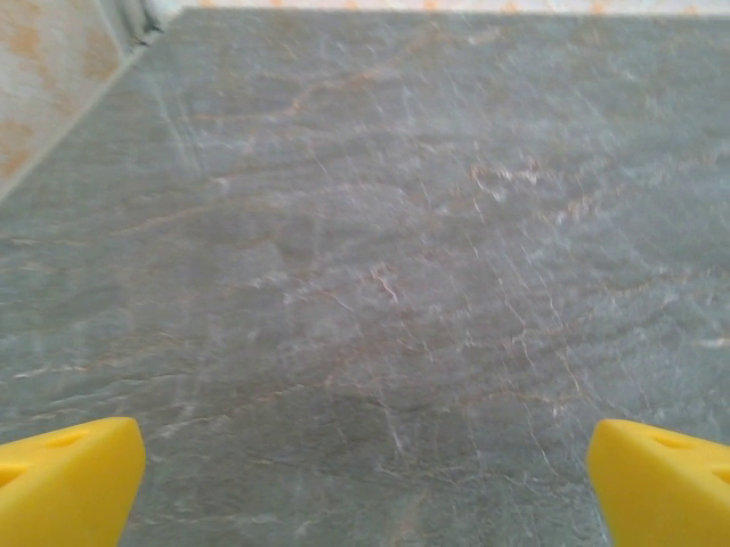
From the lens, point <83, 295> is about 21.2 centimeters away.
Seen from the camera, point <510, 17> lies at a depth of 37.5 centimeters.
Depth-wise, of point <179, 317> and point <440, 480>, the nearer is point <440, 480>.
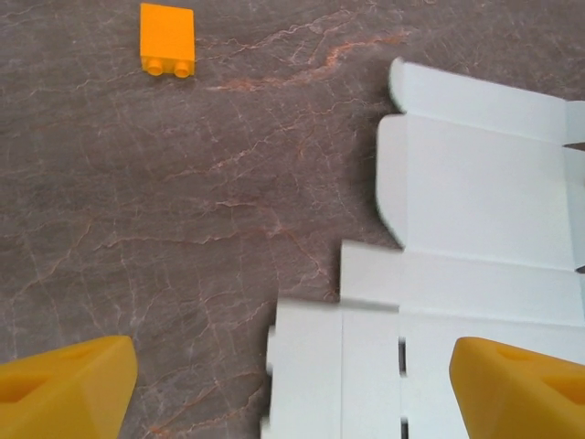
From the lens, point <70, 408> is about 6.8 centimeters away.
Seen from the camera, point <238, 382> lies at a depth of 19.4 centimeters.
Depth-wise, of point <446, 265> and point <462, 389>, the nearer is point <462, 389>.
